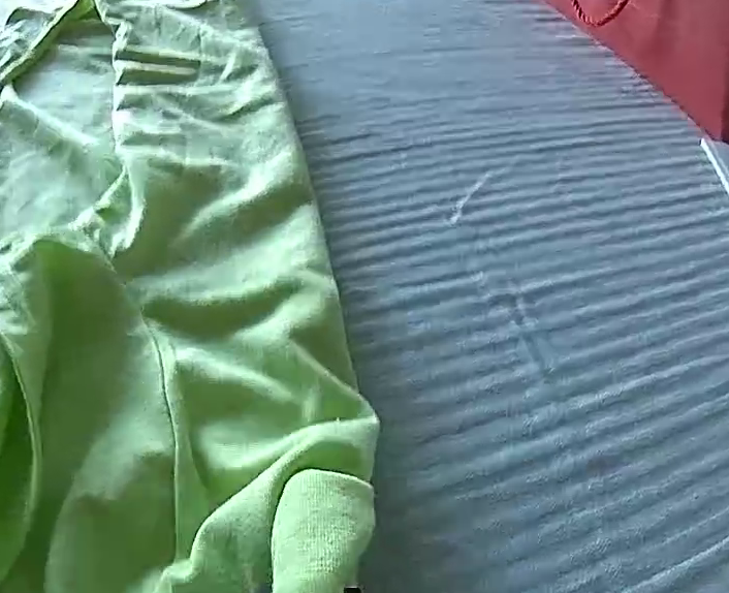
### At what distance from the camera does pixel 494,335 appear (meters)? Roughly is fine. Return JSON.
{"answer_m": 0.21}

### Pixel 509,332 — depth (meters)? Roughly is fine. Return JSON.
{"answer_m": 0.21}

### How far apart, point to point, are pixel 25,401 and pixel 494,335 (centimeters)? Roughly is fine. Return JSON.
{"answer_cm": 15}

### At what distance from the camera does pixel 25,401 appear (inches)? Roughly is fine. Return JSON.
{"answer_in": 6}

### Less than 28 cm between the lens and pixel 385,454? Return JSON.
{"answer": true}

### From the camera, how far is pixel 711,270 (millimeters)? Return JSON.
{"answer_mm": 247}

